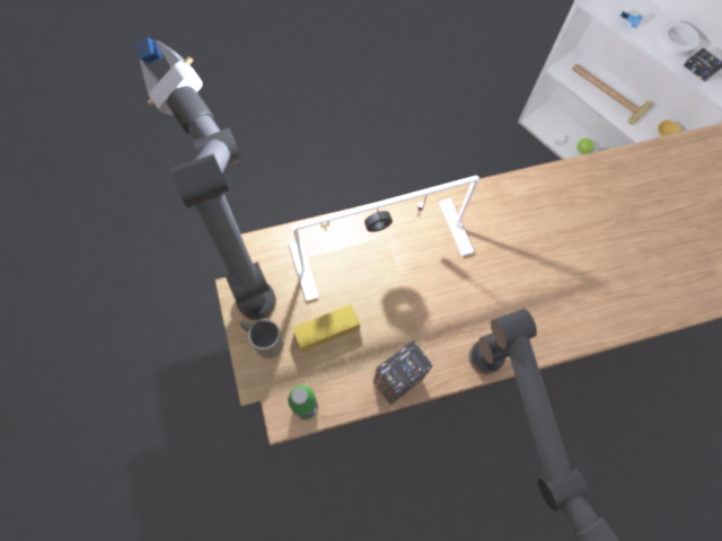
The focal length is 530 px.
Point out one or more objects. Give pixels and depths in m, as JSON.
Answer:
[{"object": "block", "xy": [326, 327], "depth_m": 1.210}, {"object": "cube", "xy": [148, 51], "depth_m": 1.110}, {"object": "box", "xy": [402, 372], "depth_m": 1.051}]

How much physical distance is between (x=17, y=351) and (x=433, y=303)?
1.476 m

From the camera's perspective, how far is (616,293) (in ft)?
4.279

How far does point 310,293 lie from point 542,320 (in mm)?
560

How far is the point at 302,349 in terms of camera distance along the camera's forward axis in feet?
3.983

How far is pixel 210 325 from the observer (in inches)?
73.81

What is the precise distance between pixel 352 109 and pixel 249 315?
4.271 feet

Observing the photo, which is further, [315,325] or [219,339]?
[219,339]

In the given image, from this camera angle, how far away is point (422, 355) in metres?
1.065

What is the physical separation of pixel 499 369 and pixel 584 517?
0.351 m

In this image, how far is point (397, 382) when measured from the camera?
104.4cm

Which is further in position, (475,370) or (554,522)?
(554,522)

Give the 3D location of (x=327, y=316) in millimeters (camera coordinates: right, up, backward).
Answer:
(-77, -105, -1220)

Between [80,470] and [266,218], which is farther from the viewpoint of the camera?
[266,218]

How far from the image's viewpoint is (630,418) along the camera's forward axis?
178.7cm

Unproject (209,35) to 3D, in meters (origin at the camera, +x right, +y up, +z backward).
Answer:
(-0.681, 1.056, -2.377)

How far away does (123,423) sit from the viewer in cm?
174.3

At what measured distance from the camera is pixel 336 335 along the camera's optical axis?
1.221m
